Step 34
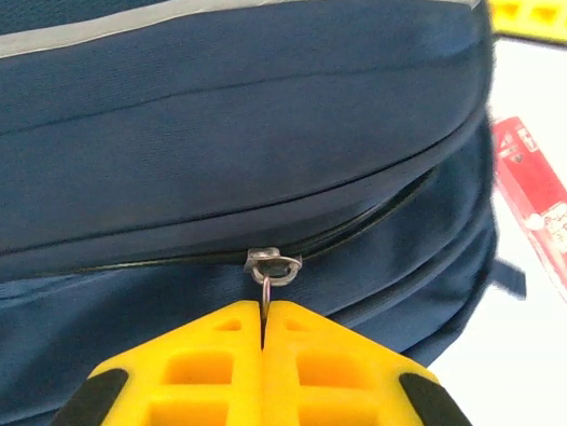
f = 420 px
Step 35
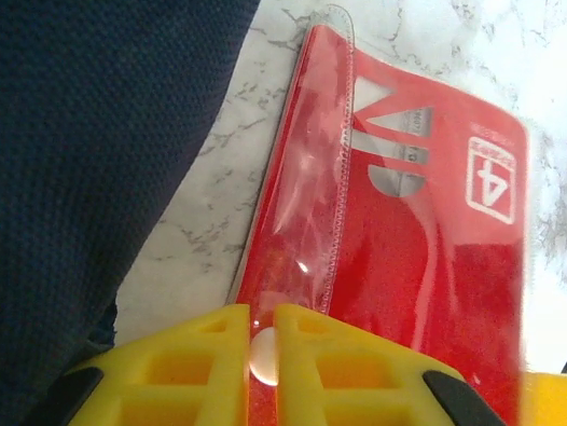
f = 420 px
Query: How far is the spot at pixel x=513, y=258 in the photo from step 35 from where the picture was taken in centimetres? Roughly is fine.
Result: 23 centimetres
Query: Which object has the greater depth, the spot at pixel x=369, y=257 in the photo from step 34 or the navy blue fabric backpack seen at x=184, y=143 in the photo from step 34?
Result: the spot at pixel x=369, y=257 in the photo from step 34
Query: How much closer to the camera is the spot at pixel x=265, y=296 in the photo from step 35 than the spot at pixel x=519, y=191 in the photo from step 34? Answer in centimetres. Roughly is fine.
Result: 26 centimetres
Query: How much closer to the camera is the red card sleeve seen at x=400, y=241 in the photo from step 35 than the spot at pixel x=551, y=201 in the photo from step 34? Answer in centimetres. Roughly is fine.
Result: 22 centimetres
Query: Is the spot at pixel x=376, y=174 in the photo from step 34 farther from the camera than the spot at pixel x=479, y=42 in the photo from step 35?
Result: no
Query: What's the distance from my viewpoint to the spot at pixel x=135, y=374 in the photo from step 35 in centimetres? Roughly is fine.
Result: 6 centimetres
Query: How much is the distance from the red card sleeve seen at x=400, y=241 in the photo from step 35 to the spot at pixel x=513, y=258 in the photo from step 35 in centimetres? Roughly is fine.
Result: 11 centimetres
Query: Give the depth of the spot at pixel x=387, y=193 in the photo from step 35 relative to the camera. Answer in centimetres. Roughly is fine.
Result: 14 centimetres
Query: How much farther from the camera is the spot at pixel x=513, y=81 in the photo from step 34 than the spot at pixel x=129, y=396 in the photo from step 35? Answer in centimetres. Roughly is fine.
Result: 36 centimetres
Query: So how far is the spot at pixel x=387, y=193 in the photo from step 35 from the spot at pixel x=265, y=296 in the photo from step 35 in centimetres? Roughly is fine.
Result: 6 centimetres
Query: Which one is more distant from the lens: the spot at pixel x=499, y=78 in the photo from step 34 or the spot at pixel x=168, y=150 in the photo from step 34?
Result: the spot at pixel x=499, y=78 in the photo from step 34
